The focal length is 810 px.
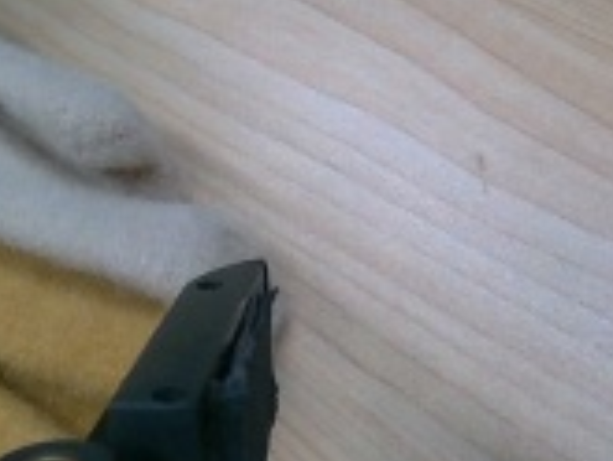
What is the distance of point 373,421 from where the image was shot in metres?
0.14

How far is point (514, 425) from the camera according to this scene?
0.443ft

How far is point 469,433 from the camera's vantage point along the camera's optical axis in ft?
0.45

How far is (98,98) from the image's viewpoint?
15.2 cm

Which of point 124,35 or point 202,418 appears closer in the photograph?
point 202,418

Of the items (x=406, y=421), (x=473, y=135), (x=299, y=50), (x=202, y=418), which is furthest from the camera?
(x=299, y=50)

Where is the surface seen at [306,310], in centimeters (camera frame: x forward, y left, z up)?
(15.4, 0.0, -1.5)

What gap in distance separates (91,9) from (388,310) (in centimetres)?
11.3

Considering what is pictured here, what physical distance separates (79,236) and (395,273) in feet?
0.19

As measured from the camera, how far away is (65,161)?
0.15m

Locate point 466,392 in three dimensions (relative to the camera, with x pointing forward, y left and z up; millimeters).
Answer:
(140, -28, -29)

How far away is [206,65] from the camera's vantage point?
7.52 inches

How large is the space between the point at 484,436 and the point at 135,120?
0.09m

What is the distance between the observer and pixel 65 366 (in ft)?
0.41

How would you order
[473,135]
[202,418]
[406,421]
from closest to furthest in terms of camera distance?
[202,418] → [406,421] → [473,135]

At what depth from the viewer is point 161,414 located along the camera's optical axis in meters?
0.07

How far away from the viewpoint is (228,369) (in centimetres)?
7.9

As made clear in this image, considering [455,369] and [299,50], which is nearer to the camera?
[455,369]

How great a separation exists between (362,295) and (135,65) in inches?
3.26

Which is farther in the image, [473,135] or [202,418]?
[473,135]

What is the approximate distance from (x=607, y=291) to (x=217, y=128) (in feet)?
0.29

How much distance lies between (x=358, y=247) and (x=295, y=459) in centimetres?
4.3

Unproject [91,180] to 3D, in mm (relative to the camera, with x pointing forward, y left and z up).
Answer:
(156, 39, 9)
